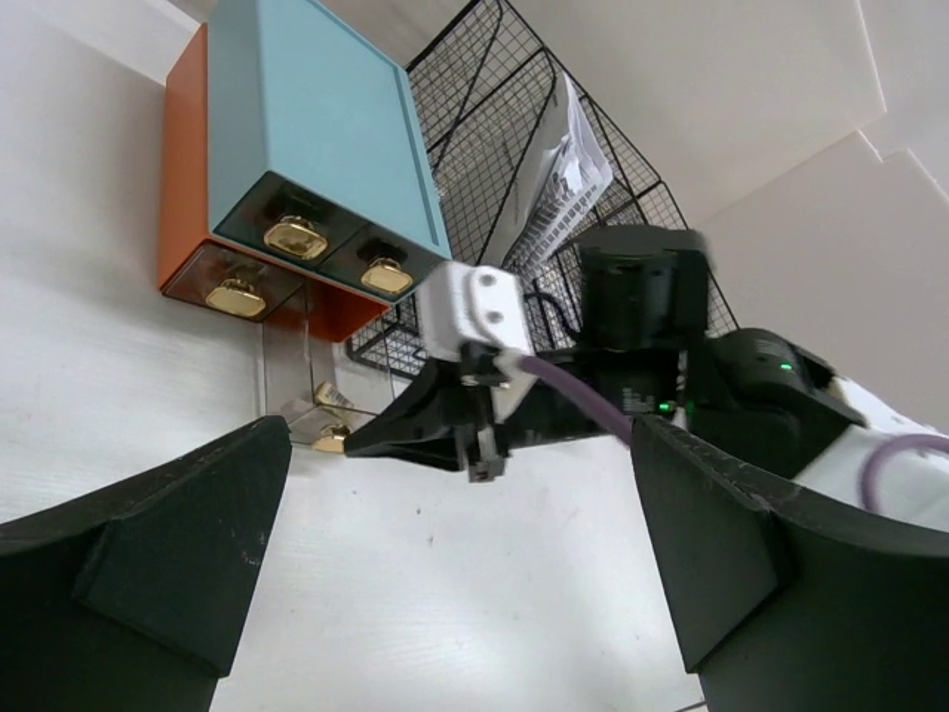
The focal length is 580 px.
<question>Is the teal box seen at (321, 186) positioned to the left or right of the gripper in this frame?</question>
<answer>Hmm, left.</answer>
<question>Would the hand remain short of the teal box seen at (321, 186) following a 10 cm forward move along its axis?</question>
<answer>Yes.</answer>
